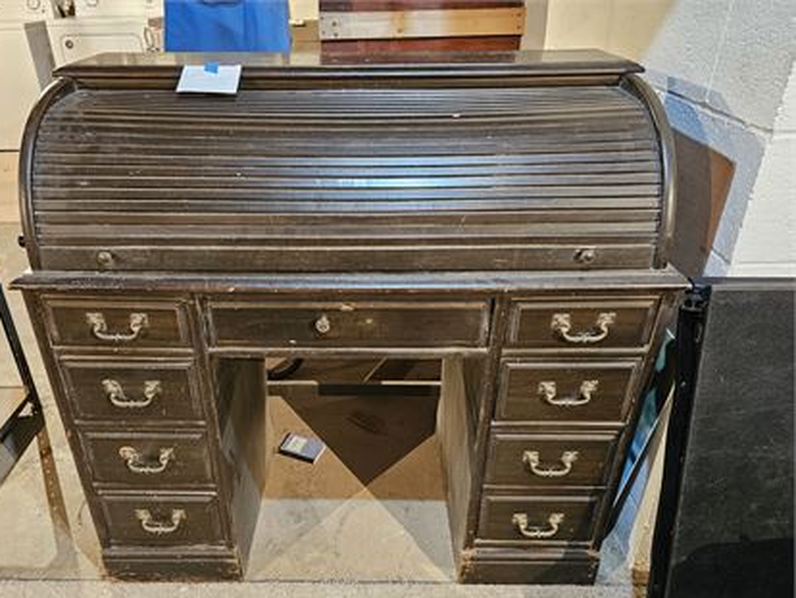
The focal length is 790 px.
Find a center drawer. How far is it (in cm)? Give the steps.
Location: (348, 323)
Opposite edges: (210, 323), (487, 325)
Span in pixels = sqrt((487 - 210)**2 + (325 - 323)**2) = 277 px
Physical span ~ 54.9 cm
Distance from the camera = focal length * physical span / span in pixels = 790 * 54.9 / 277 = 156.6 cm
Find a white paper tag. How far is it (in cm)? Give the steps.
Location: (210, 79)
Opposite edges: (179, 79), (239, 77)
Span in pixels = sqrt((239 - 179)**2 + (79 - 77)**2) = 60 px
Physical span ~ 11.9 cm
Distance from the camera = focal length * physical span / span in pixels = 790 * 11.9 / 60 = 156.7 cm
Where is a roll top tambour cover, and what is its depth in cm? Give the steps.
Location: (350, 168)
Opposite edges: (22, 168), (668, 162)
Span in pixels = sqrt((668 - 22)**2 + (168 - 162)**2) = 646 px
Physical span ~ 123.1 cm
Distance from the camera = focal length * physical span / span in pixels = 790 * 123.1 / 646 = 150.5 cm
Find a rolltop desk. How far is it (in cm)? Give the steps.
Location: (350, 272)
Opposite edges: (22, 289), (679, 277)
Span in pixels = sqrt((679 - 22)**2 + (289 - 277)**2) = 657 px
Physical span ~ 128.5 cm
Distance from the camera = focal length * physical span / span in pixels = 790 * 128.5 / 657 = 154.5 cm
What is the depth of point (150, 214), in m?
1.501
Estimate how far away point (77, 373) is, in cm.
162.9
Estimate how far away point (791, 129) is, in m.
1.410
